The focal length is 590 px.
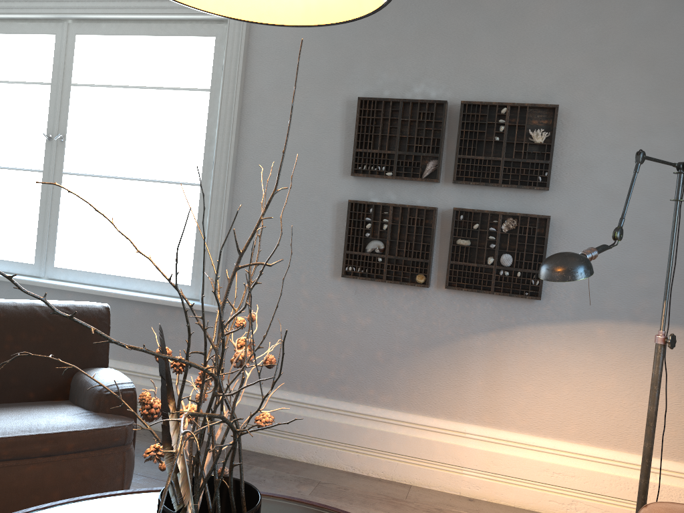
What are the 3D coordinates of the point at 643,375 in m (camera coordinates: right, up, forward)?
(1.44, -0.59, 2.82)

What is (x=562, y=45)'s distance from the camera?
9.60ft

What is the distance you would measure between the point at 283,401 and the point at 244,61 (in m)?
1.93

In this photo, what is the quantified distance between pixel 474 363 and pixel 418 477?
0.66 meters

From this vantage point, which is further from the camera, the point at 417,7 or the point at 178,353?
the point at 178,353

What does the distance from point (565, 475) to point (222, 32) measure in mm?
3014

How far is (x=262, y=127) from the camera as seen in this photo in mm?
3344

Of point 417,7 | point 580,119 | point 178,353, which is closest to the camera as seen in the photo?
point 580,119

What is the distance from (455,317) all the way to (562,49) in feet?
4.72

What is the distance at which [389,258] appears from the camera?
10.1 ft

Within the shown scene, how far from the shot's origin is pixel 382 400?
3.15 meters

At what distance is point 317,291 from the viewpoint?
3252 millimetres

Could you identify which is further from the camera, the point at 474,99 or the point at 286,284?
the point at 286,284

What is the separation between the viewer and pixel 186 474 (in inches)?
38.9

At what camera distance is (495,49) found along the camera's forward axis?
9.88 feet

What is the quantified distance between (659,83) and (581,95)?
1.14ft

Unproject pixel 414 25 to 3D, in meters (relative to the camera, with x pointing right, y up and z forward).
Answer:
(0.38, 1.20, 3.12)

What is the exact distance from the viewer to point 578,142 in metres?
2.90

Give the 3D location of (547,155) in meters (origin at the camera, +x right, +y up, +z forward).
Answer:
(1.02, 0.48, 2.93)

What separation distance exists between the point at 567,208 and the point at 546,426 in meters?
1.09

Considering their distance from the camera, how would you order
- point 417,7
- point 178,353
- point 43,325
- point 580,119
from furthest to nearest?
1. point 178,353
2. point 417,7
3. point 580,119
4. point 43,325

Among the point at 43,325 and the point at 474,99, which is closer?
the point at 43,325

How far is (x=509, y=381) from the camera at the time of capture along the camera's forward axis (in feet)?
9.79
